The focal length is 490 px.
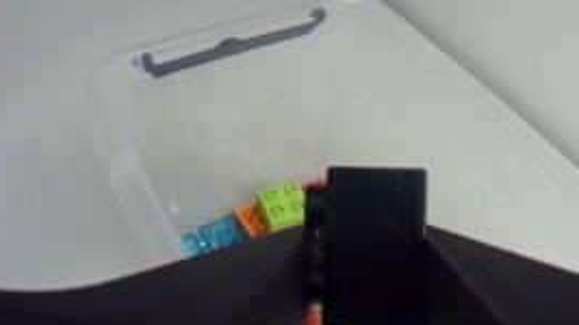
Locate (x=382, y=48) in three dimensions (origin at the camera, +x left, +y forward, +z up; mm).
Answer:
(-58, 298, 71)

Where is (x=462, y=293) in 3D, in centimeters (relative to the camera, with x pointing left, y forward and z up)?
(-2.3, 6.4, -1.9)

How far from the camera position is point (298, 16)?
297 mm

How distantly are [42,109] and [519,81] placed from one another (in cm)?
51.7

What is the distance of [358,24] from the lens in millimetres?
305

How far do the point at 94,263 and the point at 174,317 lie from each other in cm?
34.6

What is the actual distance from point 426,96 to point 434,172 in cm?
4.8

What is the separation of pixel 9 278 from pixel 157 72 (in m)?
0.22

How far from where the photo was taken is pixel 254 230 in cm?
36.7

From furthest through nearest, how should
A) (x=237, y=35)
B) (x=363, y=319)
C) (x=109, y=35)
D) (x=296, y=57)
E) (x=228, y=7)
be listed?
(x=228, y=7) > (x=109, y=35) > (x=296, y=57) > (x=237, y=35) > (x=363, y=319)

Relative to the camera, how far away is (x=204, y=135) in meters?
0.31

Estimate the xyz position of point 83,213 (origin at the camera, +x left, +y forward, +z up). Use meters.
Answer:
(0.172, 0.385, -0.045)

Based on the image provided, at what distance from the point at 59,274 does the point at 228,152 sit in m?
0.17

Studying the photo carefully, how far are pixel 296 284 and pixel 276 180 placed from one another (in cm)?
29.2

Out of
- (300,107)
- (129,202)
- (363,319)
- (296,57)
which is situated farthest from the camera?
(300,107)

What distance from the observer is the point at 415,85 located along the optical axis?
0.933 feet

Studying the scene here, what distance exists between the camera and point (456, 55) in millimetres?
581

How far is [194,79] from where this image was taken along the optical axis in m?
0.28

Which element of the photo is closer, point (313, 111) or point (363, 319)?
point (363, 319)

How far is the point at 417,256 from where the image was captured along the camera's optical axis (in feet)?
0.29

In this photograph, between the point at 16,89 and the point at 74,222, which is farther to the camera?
the point at 16,89

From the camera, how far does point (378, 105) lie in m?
0.32

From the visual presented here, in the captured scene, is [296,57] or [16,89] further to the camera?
[16,89]
